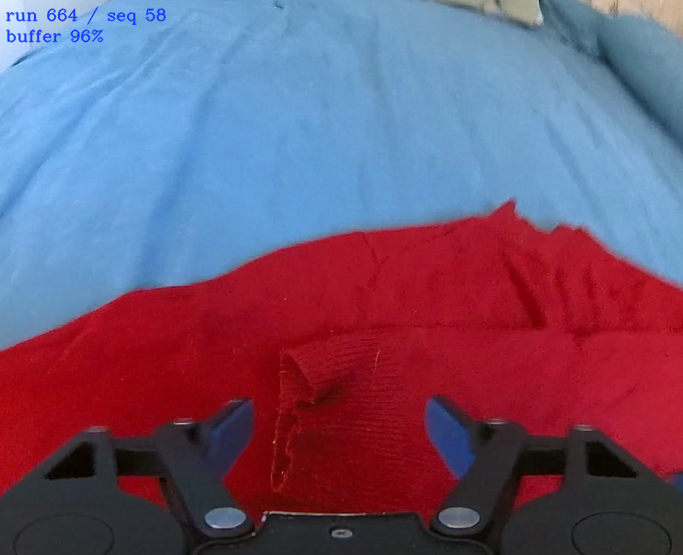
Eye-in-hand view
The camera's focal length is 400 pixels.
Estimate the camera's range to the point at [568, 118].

44.5 cm

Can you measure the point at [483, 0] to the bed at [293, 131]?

79.5 cm

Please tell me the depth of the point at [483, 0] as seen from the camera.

72.6 cm

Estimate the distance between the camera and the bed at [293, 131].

29.3 cm

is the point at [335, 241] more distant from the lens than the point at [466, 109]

no

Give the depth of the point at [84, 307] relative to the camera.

17.6 cm

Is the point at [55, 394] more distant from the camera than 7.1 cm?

yes

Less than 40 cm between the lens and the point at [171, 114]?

yes

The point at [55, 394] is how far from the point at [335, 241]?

17.4 cm

